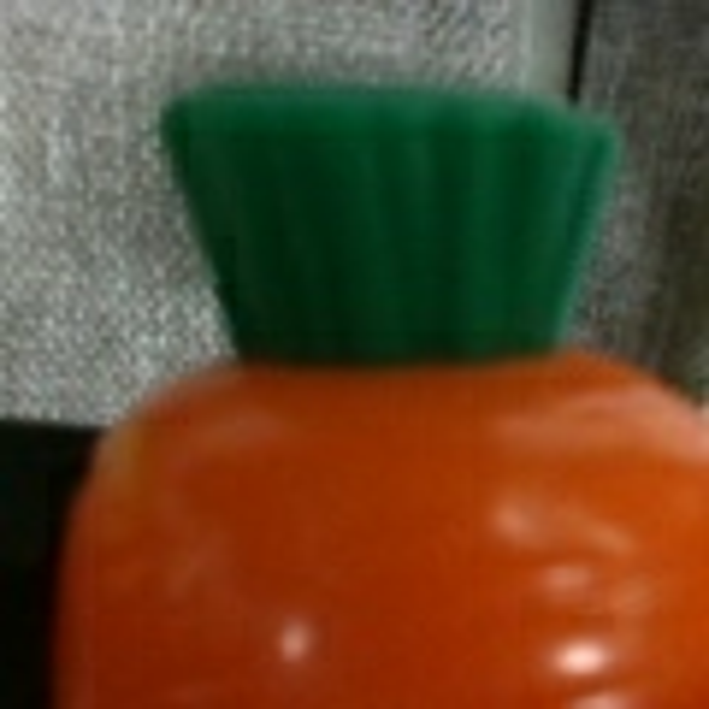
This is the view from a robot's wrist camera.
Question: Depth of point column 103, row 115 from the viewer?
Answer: 12.5 centimetres

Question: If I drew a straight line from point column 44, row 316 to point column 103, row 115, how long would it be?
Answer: 3.1 centimetres

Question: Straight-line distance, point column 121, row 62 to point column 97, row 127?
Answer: 0.9 centimetres

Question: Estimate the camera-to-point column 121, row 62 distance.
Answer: 12.3 centimetres

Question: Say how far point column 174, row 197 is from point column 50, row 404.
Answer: 3.8 centimetres

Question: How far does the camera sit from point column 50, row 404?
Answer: 14.0 centimetres

